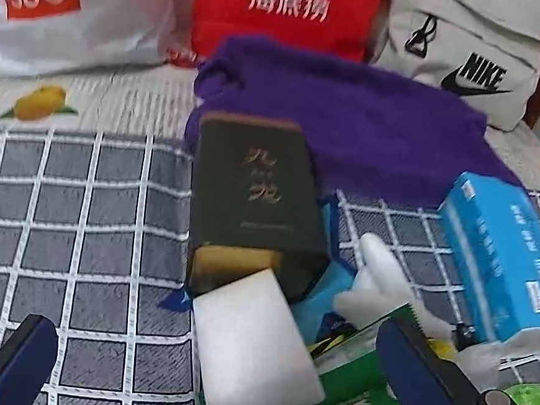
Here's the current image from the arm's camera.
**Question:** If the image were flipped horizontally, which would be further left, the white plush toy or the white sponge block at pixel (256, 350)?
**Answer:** the white plush toy

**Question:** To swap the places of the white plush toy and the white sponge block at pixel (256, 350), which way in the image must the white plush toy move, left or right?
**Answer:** left

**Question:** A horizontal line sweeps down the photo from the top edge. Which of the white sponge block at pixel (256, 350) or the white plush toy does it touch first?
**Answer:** the white plush toy

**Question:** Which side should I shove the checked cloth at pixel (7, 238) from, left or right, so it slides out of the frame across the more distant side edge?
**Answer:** left

